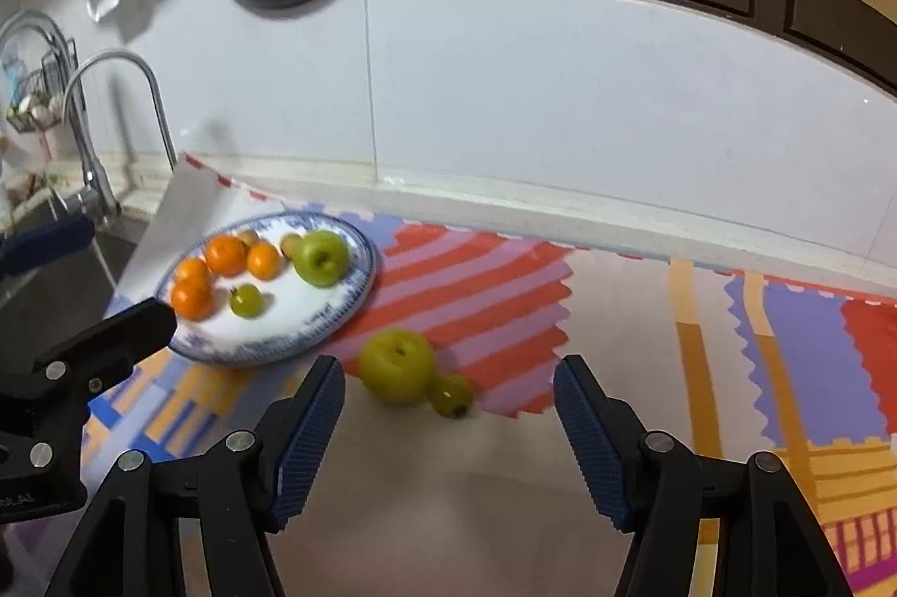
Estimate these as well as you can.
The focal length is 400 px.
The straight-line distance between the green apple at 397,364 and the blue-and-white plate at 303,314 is 12.3 centimetres.
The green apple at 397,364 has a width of 4.6 centimetres.
